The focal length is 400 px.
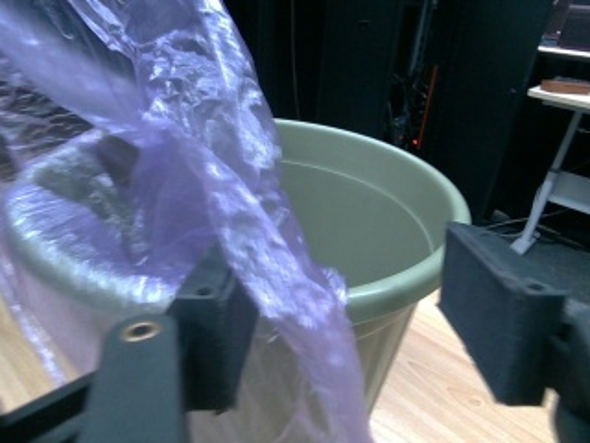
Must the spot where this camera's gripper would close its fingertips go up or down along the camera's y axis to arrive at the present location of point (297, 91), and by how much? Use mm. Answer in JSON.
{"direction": "up", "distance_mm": 522}

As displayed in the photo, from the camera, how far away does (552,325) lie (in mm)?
66

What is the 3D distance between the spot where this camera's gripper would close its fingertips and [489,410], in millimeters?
297

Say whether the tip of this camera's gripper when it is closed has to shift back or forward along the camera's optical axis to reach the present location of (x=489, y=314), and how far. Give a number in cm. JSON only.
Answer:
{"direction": "back", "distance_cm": 3.6}

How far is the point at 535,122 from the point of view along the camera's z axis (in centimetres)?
163.9

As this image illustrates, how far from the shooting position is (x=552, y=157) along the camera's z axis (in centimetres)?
170.4

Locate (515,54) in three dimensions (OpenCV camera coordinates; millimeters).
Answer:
(834, -632, 1465)

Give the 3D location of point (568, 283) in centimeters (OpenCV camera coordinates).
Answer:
(112.3, 25.4, 157.6)

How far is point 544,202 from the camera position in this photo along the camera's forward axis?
1.69m

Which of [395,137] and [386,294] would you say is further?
[395,137]

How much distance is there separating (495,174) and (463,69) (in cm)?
50.1

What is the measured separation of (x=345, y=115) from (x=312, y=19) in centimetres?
38.7

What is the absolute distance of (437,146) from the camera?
1986 mm

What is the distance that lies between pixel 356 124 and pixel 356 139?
144.7 cm

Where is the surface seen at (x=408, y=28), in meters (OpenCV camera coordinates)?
(0.534, -0.907, 1.852)

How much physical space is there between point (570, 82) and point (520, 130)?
1.052 ft

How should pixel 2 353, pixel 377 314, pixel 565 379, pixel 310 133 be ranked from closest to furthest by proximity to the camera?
pixel 565 379 → pixel 377 314 → pixel 310 133 → pixel 2 353

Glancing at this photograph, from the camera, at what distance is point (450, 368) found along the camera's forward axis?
35.9 cm

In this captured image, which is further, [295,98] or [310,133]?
[295,98]

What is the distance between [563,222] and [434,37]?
1076 mm

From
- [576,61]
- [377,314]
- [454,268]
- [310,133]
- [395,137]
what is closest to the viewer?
[454,268]

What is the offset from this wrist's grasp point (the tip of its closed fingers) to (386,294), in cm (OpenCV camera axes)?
(1.6, 1.8, 2.2)

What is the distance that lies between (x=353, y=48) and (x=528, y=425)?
58.42 inches

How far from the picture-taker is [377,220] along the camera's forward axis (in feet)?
0.76

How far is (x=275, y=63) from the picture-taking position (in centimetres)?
150.9

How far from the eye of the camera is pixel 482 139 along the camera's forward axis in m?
1.67
